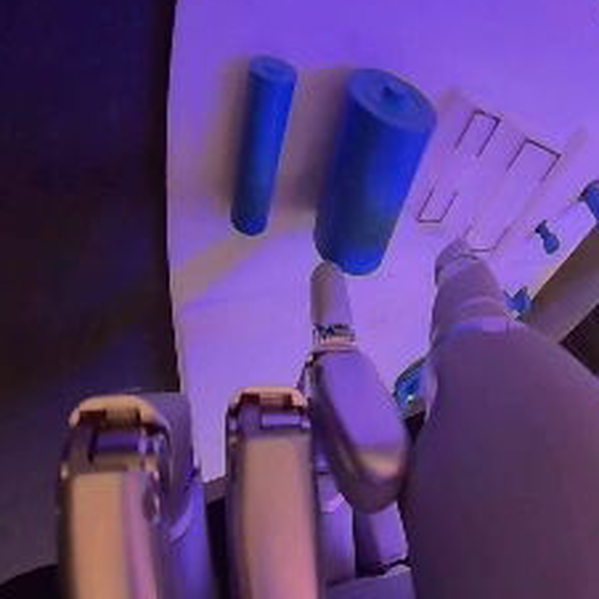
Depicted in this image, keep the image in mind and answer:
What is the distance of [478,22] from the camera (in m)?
0.115

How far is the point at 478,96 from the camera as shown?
0.439 ft

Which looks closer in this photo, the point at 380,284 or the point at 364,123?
the point at 364,123

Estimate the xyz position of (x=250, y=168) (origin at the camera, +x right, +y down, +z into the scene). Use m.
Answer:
(-0.017, -0.035, 0.119)

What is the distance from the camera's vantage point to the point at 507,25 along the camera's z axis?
117 mm

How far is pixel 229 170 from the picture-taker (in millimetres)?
133

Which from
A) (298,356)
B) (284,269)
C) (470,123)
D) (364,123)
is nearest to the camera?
(364,123)

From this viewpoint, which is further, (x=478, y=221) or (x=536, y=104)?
(x=478, y=221)

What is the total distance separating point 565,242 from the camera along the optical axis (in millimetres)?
283

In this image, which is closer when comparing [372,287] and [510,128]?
[510,128]

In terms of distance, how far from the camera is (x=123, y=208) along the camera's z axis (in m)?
0.129

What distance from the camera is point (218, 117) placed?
0.117m

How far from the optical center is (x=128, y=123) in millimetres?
110

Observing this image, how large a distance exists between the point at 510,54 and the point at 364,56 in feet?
0.231

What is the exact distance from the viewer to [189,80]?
0.346 ft

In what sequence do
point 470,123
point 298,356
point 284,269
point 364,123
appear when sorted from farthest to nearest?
point 298,356, point 284,269, point 470,123, point 364,123

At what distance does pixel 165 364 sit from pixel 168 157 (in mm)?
105

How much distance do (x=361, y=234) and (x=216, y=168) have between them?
0.057 m

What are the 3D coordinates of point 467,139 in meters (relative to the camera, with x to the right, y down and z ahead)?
(0.070, -0.059, 0.141)

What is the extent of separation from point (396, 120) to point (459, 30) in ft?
0.164

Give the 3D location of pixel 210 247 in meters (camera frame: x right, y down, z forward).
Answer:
(-0.038, -0.018, 0.154)

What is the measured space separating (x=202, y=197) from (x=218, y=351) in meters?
0.088

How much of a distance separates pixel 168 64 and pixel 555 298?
0.513 m
